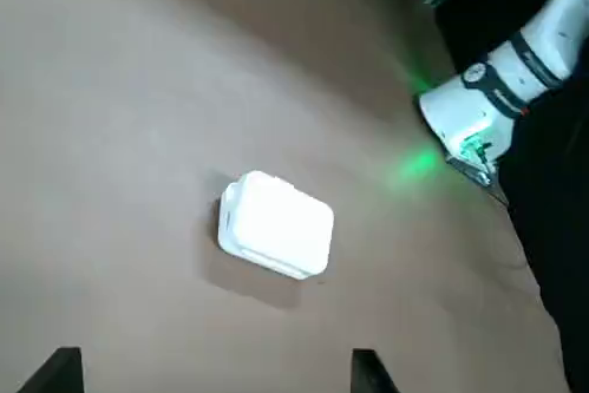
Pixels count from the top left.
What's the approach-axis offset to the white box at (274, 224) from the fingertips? I'd say 26.4 cm.
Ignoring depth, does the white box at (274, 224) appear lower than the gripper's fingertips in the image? No.
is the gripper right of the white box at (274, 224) no
